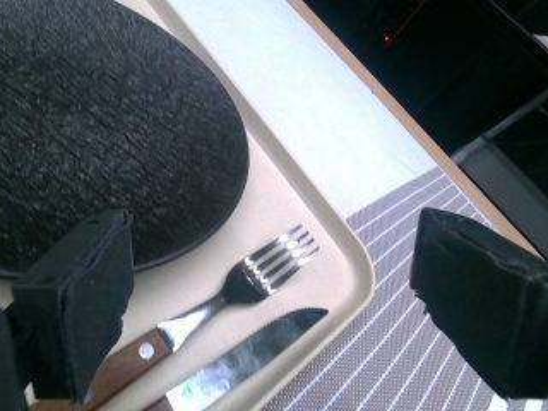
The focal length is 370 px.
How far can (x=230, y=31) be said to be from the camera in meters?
0.362

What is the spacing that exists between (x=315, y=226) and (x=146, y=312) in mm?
131

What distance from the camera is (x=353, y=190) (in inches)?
12.39

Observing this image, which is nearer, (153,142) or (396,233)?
(153,142)

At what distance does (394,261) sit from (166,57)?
0.220m

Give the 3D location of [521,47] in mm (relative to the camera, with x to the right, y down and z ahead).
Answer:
(693, -447, 1112)

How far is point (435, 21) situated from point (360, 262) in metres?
1.659

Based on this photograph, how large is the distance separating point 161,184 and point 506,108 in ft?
5.386

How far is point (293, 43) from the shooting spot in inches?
16.68

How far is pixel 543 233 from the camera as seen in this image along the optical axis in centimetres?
152.4

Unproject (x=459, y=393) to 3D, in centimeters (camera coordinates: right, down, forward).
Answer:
(11.8, 12.0, 24.8)

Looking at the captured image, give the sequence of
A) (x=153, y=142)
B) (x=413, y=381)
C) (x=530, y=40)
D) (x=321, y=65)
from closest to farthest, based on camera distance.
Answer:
(x=153, y=142), (x=413, y=381), (x=321, y=65), (x=530, y=40)

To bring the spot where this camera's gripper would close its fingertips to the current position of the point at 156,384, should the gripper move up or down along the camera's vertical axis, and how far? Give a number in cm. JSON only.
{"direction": "down", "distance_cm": 6.8}

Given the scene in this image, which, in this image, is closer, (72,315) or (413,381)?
(72,315)

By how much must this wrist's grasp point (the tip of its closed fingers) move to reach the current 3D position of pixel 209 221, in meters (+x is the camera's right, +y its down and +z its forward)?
(-0.030, 0.002, 0.070)

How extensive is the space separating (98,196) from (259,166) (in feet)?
0.392

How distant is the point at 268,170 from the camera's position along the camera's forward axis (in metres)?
0.265

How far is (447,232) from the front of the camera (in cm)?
8.6

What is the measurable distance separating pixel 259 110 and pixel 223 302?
177 millimetres

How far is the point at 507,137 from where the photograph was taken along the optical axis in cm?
152.5

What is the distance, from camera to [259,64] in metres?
0.354

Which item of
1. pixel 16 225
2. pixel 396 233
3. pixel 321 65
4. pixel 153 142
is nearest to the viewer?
pixel 16 225

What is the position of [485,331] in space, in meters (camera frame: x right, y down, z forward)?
(0.041, 0.024, 0.076)

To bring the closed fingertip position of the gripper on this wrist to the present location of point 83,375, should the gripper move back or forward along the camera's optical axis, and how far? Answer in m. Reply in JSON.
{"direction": "back", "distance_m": 0.048}

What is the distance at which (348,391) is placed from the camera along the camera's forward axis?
203mm

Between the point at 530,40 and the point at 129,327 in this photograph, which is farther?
the point at 530,40

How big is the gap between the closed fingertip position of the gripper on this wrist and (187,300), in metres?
0.087
